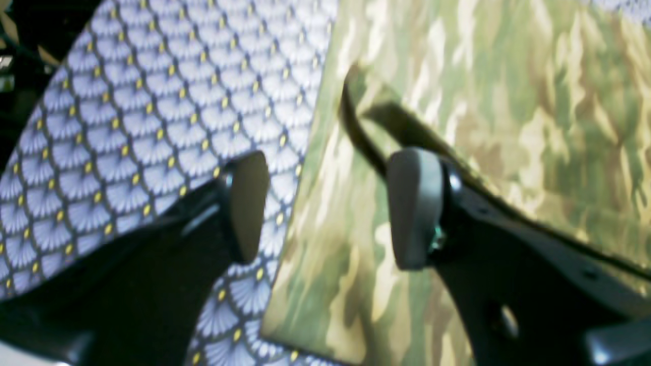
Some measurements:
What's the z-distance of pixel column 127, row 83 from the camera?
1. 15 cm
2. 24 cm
2. 24 cm
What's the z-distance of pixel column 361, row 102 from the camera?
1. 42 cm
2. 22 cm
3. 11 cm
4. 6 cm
2. 22 cm
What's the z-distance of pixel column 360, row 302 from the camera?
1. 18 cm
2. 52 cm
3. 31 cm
1. 18 cm
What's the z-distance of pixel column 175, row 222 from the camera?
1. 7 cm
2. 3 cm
1. 7 cm
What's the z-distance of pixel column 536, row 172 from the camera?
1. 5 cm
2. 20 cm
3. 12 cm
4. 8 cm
2. 20 cm
